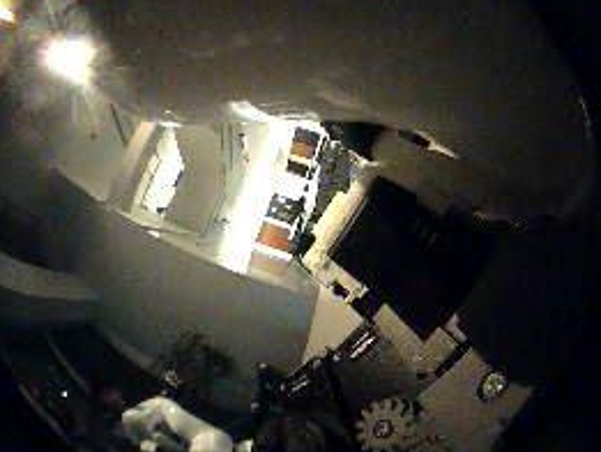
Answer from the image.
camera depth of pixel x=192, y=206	355 centimetres
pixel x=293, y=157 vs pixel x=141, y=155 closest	pixel x=141, y=155
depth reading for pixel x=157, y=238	181 centimetres
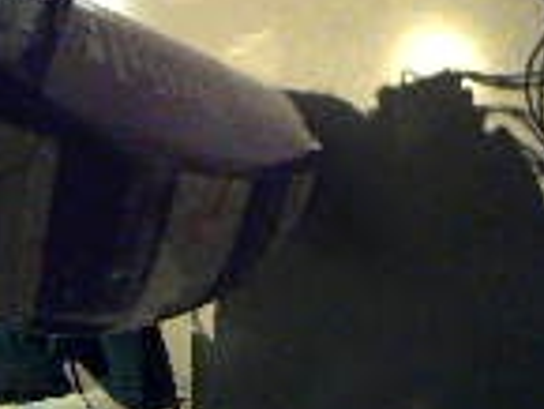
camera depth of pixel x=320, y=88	10 centimetres
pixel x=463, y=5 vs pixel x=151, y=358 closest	pixel x=463, y=5
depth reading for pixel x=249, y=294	13 centimetres
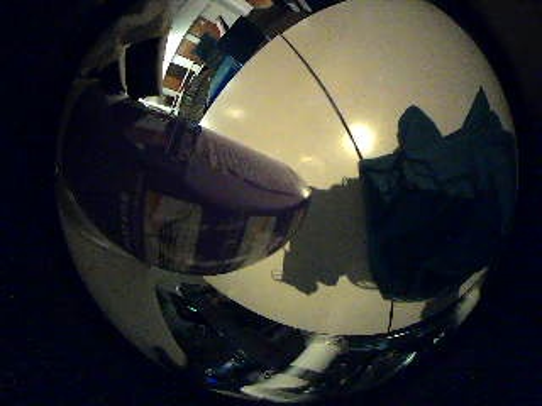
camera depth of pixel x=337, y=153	18 centimetres
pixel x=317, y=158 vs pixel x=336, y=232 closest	pixel x=336, y=232
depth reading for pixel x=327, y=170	18 centimetres
